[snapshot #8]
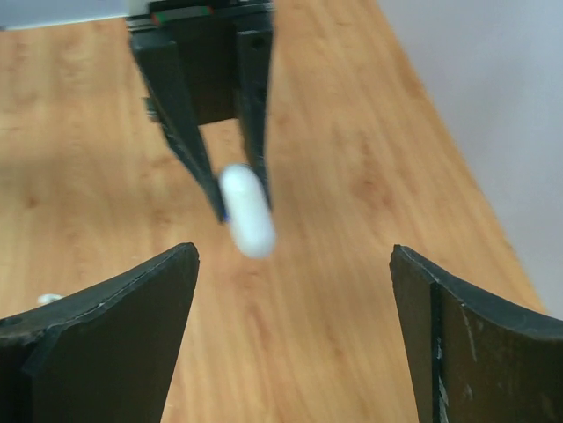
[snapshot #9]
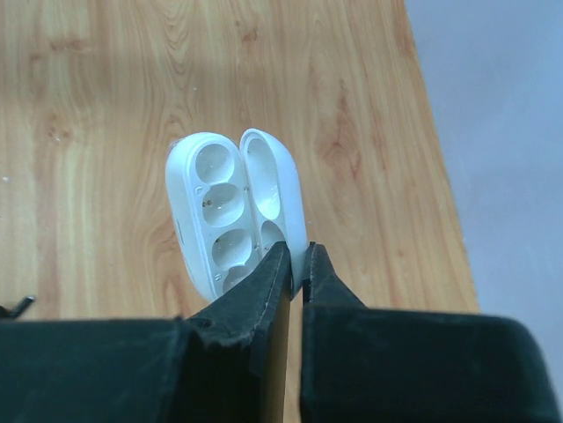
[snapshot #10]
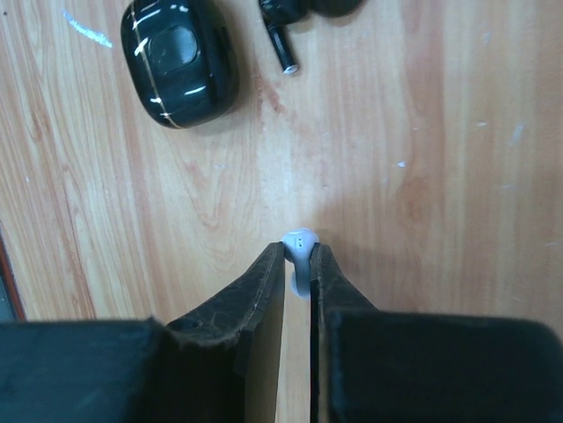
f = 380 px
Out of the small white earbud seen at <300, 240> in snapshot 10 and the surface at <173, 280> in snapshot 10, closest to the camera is the small white earbud seen at <300, 240> in snapshot 10.
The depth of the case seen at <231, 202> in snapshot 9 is 136 millimetres.
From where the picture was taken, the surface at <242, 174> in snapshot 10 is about 172 millimetres away.
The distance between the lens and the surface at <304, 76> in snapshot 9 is 444 millimetres.
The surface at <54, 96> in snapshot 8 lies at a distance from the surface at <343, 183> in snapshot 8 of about 454 millimetres.
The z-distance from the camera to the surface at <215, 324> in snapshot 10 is 74 millimetres.
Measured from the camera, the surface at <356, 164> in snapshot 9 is 436 millimetres away.
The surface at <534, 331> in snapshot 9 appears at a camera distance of 374 millimetres.
